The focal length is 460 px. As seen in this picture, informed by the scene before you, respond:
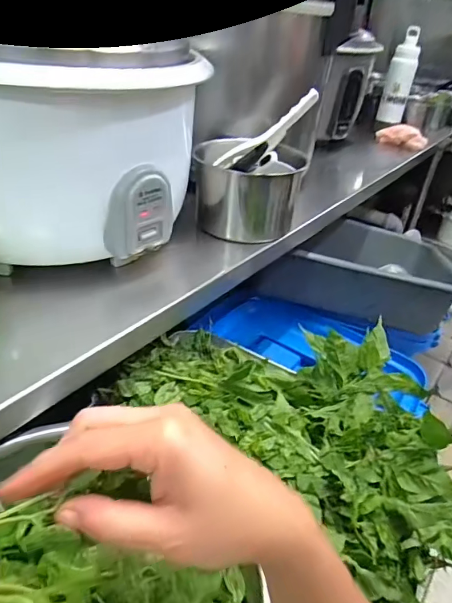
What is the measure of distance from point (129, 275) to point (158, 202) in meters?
0.141

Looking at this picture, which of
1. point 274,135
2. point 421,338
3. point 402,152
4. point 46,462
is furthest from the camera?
point 402,152

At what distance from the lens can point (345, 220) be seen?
1.295m

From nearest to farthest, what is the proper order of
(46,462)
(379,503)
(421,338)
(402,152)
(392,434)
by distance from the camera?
(46,462), (379,503), (392,434), (421,338), (402,152)

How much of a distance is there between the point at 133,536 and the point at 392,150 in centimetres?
139.8

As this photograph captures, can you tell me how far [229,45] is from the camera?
2.672ft

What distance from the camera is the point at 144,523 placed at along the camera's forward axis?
0.714ft

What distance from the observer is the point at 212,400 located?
592 mm

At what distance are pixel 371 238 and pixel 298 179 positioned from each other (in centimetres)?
55.8

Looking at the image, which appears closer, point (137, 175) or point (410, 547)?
point (410, 547)

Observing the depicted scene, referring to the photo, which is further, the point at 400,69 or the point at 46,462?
the point at 400,69

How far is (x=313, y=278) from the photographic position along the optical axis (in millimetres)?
1026

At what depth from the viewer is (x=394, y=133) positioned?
136.4 cm

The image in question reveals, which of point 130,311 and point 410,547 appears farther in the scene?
point 130,311

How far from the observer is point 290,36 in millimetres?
833

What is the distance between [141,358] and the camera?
66.5 centimetres

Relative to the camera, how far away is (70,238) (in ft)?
2.127

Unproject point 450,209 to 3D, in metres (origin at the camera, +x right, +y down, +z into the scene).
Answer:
(0.918, -0.375, 1.874)

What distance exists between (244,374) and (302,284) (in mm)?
485

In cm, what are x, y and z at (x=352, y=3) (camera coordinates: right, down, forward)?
(21.7, -50.9, 78.1)

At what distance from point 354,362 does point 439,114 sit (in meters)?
1.299

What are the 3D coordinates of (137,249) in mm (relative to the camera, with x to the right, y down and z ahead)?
(-119, -69, 611)

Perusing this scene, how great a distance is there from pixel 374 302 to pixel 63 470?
0.920m
